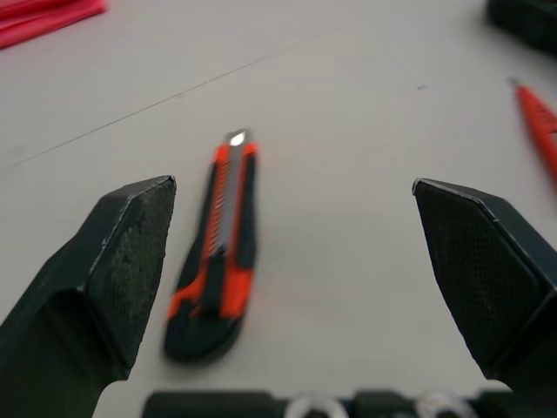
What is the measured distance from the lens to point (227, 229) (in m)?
0.185

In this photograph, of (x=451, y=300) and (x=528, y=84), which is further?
(x=528, y=84)

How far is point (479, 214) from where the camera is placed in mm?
69

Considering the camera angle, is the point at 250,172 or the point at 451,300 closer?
the point at 451,300

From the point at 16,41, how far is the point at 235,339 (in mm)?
453

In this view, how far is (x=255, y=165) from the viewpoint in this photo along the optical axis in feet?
0.714

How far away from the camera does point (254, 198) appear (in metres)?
0.206

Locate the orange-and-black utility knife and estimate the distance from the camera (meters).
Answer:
(218,252), 0.177 meters

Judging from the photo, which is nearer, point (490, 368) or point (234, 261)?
point (490, 368)

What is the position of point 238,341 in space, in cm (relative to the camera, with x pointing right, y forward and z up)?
(-1.8, 15.8, -6.2)

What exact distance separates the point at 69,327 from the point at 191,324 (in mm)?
107

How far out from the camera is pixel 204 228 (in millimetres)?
190

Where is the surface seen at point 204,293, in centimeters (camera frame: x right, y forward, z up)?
(-3.4, 16.4, -4.1)

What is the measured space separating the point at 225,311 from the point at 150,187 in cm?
9.4

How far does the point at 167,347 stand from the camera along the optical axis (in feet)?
0.504

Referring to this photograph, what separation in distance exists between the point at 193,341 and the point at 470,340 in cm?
11.7

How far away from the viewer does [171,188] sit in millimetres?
98

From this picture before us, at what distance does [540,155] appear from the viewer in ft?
0.676
